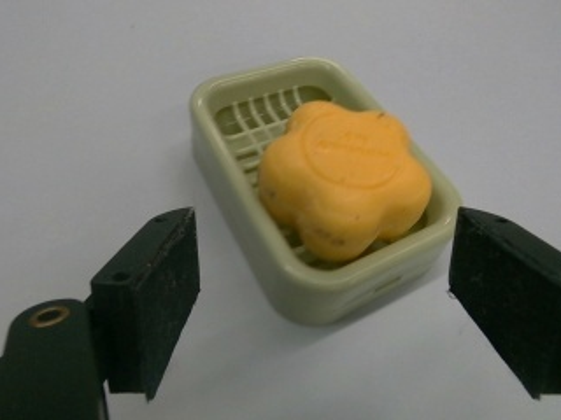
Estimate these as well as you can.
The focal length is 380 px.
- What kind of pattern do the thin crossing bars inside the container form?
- A grid pattern
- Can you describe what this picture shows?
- An orange flower-shaped soap rests in a pale green soap dish on a plain light surface, with dark gripper jaws on either side.
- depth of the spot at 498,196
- It's about 20.1 cm away.
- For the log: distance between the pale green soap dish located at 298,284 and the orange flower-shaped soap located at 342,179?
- Roughly 4.1 cm.
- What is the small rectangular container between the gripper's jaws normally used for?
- It is normally used to hold a bar of soap and let it drain.
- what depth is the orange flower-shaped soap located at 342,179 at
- It's roughly 13.9 cm from the lens.
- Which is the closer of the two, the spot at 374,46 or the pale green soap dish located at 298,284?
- The pale green soap dish located at 298,284 is nearer.
